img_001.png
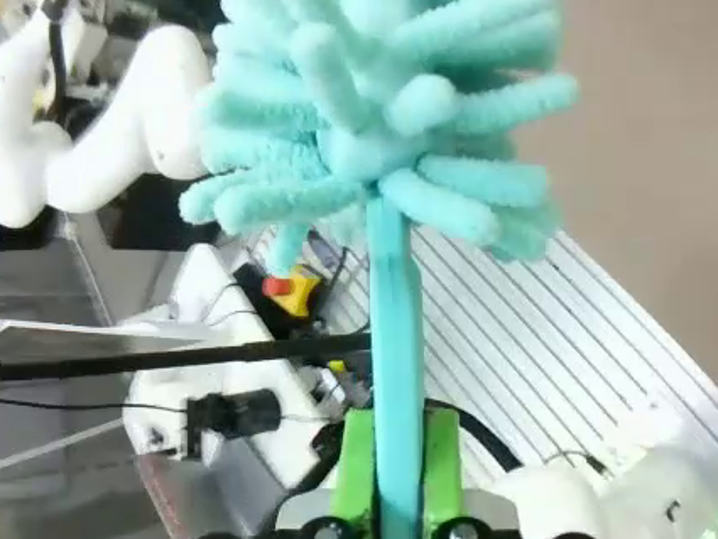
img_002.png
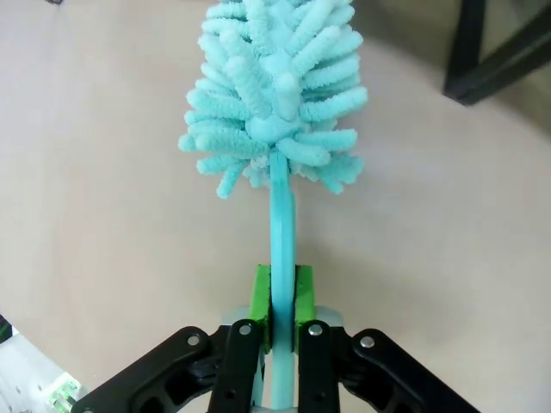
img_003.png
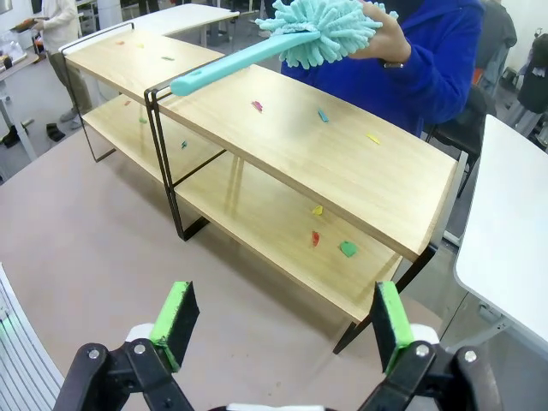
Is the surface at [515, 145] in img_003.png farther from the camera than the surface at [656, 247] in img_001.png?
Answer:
yep
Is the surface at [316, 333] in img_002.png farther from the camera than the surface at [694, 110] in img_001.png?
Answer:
nope
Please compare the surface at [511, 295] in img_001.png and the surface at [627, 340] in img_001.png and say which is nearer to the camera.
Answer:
the surface at [627, 340] in img_001.png
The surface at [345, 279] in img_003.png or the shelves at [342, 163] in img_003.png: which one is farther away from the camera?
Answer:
the surface at [345, 279] in img_003.png
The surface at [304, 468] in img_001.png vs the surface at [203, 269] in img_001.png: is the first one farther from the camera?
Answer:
nope
